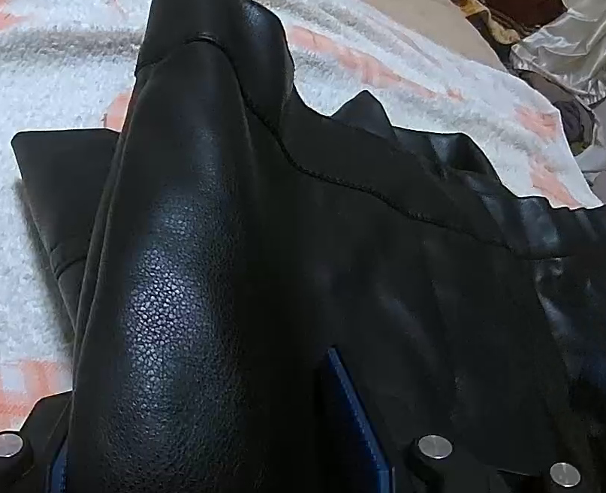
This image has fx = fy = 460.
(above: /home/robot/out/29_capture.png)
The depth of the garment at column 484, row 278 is twenty-one centimetres.
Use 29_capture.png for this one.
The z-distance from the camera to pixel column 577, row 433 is twenty centimetres.
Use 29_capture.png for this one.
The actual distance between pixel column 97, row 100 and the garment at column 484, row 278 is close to twenty-one centimetres.
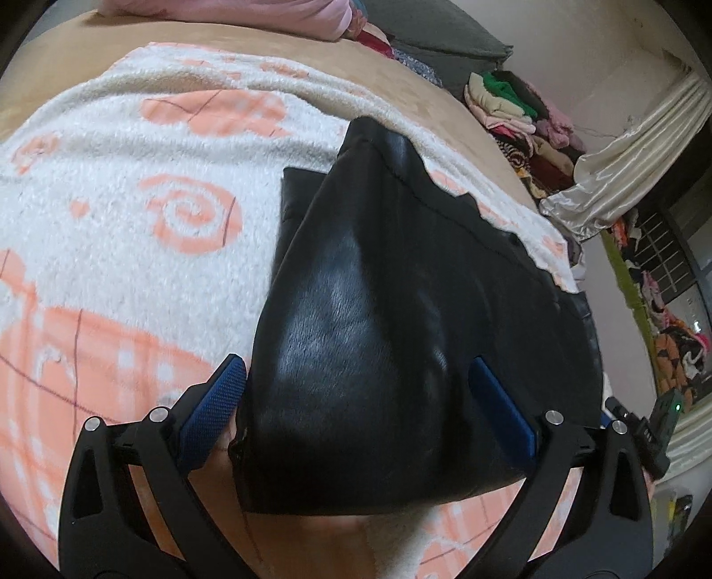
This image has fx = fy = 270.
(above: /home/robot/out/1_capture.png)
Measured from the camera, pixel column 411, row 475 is nine centimetres away.
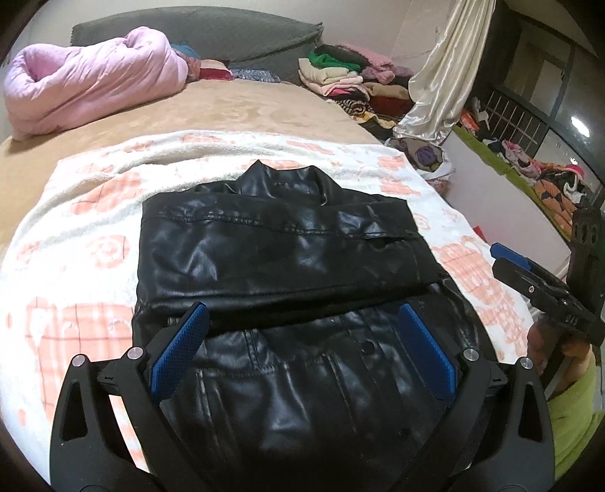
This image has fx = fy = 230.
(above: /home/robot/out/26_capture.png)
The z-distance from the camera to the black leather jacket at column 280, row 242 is twenty-seven centimetres.
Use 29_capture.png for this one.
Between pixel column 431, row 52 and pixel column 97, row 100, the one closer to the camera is pixel column 97, row 100.
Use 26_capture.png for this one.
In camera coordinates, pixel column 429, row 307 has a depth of thirty centimetres.
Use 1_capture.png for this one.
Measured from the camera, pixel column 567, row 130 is one hundred ten centimetres away.
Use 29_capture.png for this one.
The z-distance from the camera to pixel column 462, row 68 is sixty-one centimetres.
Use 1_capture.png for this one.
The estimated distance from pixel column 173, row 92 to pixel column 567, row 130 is one hundred ninety-one centimetres.
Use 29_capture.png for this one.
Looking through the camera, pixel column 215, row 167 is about eleven centimetres away.
